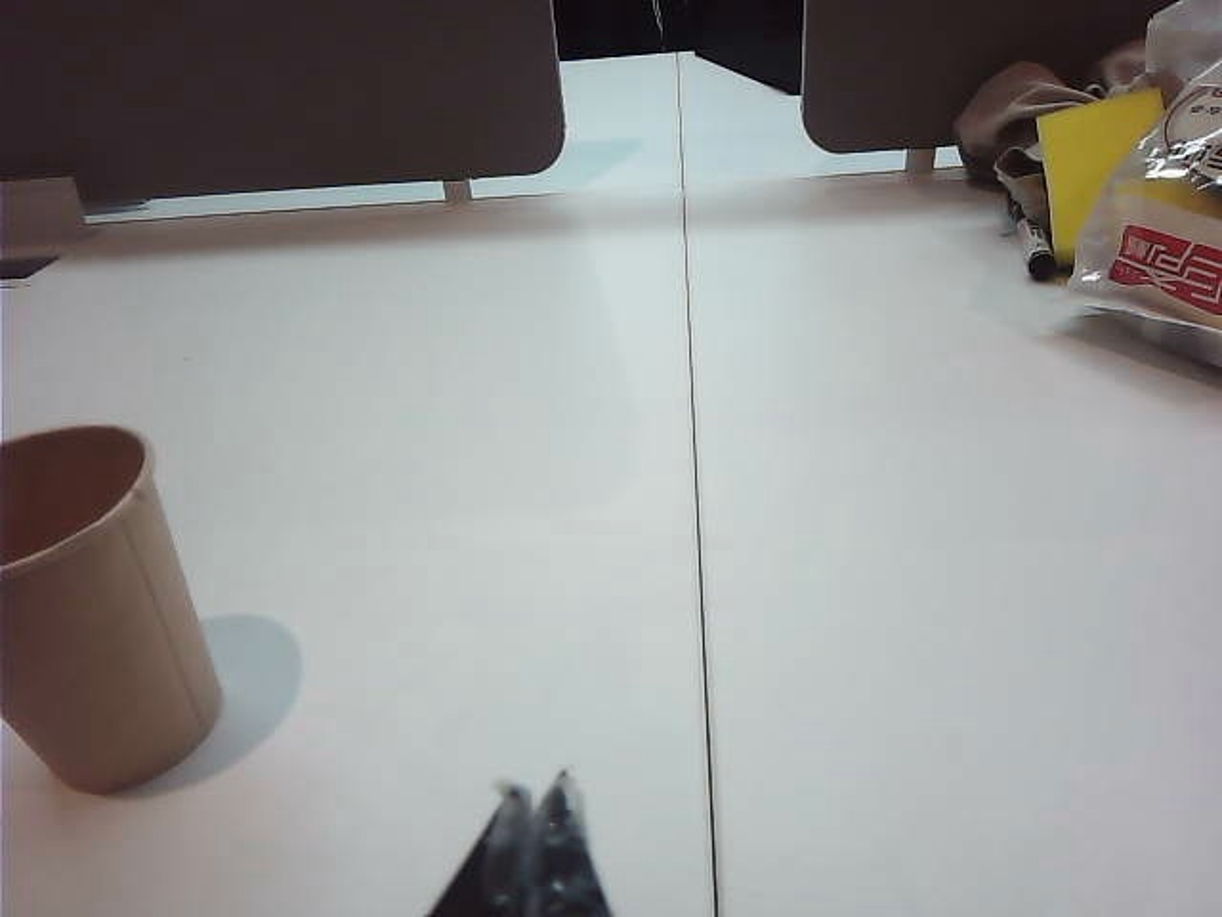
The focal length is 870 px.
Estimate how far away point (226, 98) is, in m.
0.734
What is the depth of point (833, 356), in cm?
47.6
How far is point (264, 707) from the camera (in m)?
0.291
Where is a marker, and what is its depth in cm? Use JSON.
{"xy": [1032, 241], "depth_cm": 56.7}
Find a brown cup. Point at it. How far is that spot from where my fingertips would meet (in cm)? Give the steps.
Where the fingertips would meet: pixel (540, 794), depth ~ 9.6 cm
Brown cup: pixel (94, 608), depth ~ 23.2 cm
Forward = object depth - fingertip depth = 23.2 - 9.6 = 13.6 cm
Right of the fingertips ~ -13.1 cm
Down from the fingertips ~ 0.3 cm
Total distance = sqrt(forward**2 + right**2 + down**2) = sqrt(13.6**2 + (-13.1)**2 + 0.3**2) = 18.9 cm
